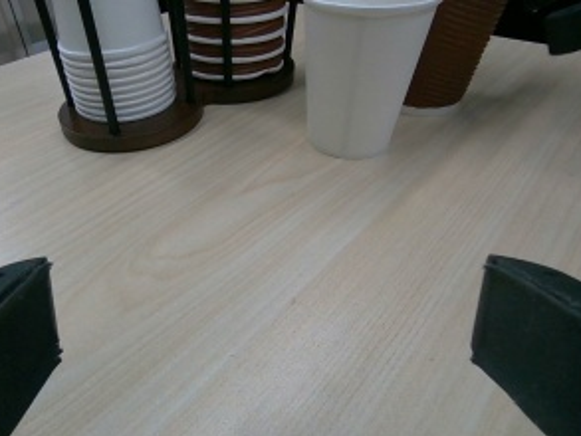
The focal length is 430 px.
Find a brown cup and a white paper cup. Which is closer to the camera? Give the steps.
Brown cup: pixel (464, 22), depth ≈ 26.3 cm
White paper cup: pixel (365, 34), depth ≈ 21.6 cm
Depths: 21.6 < 26.3
Closer: white paper cup
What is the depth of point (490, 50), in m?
0.40
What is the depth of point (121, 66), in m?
0.27
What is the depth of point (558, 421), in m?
0.07
